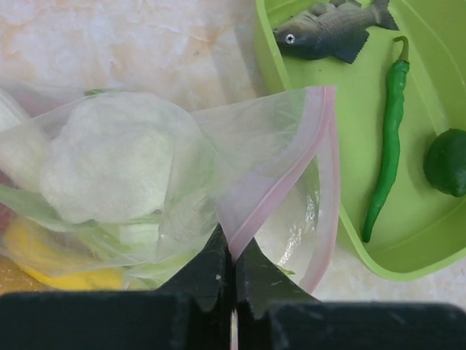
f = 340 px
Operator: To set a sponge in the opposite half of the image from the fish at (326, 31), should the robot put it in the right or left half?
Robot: left
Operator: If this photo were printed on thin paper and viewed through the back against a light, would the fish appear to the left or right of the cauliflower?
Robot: left
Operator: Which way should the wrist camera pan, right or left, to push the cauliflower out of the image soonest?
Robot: right
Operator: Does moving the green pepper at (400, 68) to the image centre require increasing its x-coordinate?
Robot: no
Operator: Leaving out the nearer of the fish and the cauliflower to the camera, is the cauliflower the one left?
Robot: no
